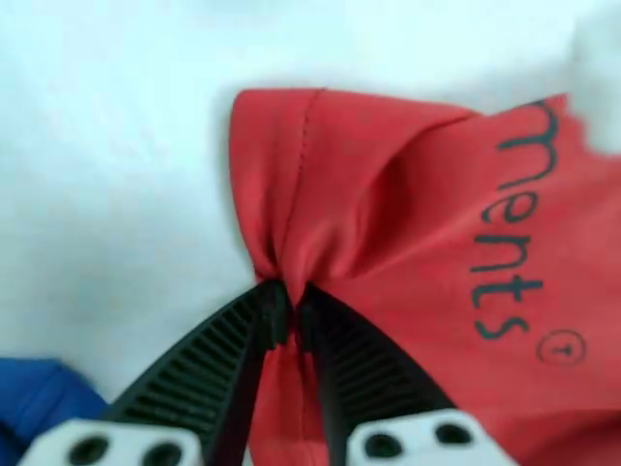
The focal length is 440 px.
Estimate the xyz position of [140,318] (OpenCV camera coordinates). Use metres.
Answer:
(-0.045, 0.023, 0.115)

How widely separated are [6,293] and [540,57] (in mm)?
135

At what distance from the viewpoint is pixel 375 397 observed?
0.086m

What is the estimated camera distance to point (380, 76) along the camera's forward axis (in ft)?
0.295

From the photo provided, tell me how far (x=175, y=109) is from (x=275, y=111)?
0.021 metres

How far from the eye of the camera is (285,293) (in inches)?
4.58

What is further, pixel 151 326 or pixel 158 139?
pixel 151 326

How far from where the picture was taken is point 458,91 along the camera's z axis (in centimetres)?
9.2

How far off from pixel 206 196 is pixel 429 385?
2.48 inches

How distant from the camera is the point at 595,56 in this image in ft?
0.293

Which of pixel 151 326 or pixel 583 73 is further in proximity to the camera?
pixel 151 326

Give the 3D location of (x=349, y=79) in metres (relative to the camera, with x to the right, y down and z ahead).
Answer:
(0.008, -0.032, 0.090)

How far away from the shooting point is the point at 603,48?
8.9 centimetres

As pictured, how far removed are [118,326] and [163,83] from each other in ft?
0.212

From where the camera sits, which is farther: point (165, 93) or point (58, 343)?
point (58, 343)

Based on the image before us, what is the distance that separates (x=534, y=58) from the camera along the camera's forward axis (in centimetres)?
8.9

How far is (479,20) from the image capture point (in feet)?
0.281

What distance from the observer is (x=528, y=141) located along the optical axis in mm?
99

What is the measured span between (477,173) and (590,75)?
0.096 ft

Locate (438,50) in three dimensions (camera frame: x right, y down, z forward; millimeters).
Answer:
(25, -36, 88)

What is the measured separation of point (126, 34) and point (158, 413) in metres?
0.073
